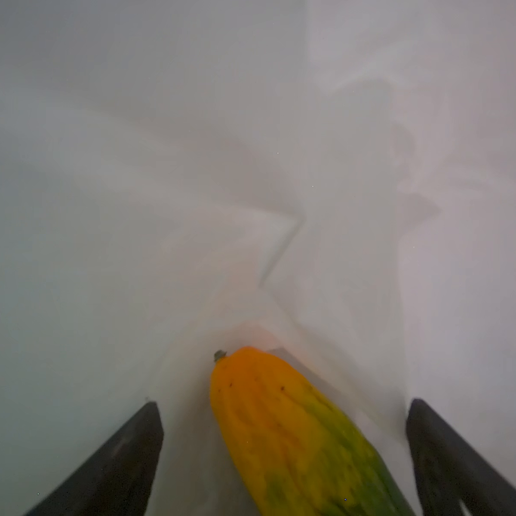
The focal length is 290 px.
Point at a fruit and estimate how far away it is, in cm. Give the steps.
Pixel: (310, 466)
Endpoints: (242, 477), (346, 415)
Size in the image = sqrt((346 - 242)^2 + (477 - 415)^2) = 121 px
Real size ≈ 4.3 cm
Distance from the camera = focal length * real size / size in the image = 290 * 4.3 / 121 = 10.3 cm
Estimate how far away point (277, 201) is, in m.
0.200
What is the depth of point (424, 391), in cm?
17.6
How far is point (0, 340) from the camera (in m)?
0.120
